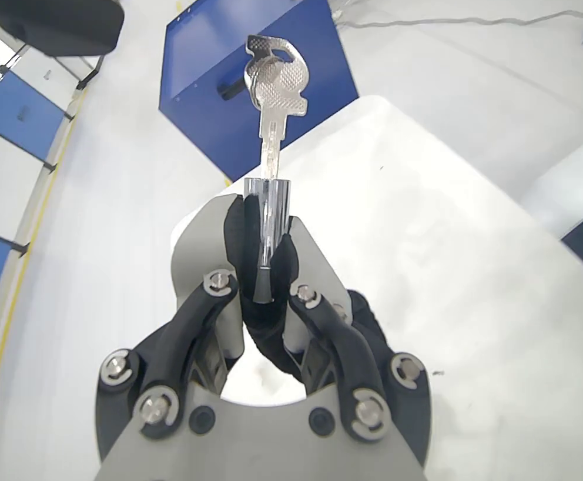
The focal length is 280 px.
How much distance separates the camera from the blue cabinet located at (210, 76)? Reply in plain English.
The image puts the blue cabinet located at (210, 76) at a depth of 554 mm.
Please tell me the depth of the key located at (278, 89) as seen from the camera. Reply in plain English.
The camera sees the key located at (278, 89) at a depth of 107 mm.
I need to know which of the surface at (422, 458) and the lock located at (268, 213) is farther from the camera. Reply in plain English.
Comparing the lock located at (268, 213) and the surface at (422, 458), the more distant object is the lock located at (268, 213).
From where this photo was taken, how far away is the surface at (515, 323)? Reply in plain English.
The camera depth at the surface at (515, 323) is 343 mm.
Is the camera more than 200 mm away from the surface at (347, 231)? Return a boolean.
true
